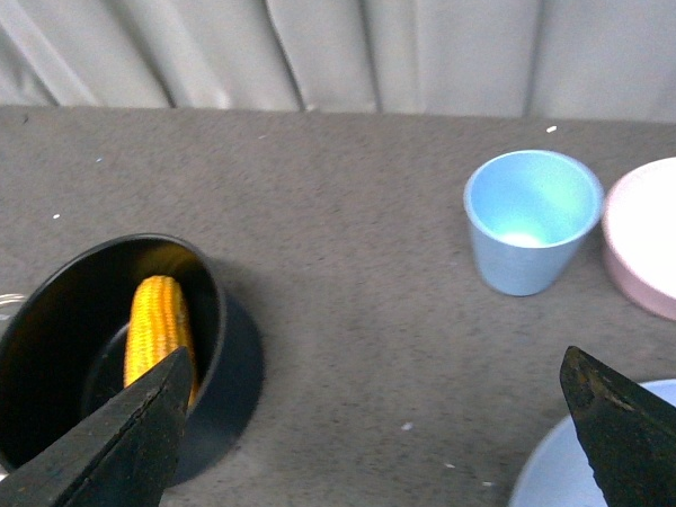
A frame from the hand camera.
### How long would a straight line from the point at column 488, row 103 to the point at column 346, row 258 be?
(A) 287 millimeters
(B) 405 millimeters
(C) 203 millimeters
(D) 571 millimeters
(C)

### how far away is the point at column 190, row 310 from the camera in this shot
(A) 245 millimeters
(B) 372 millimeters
(B)

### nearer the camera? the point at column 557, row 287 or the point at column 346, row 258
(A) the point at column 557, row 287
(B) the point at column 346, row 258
(A)

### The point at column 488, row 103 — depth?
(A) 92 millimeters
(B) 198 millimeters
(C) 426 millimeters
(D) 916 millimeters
(C)

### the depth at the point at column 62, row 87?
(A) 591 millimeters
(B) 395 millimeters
(A)

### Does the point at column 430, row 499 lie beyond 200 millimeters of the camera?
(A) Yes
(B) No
(A)

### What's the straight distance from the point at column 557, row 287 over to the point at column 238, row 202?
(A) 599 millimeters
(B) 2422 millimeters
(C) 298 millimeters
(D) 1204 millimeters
(C)

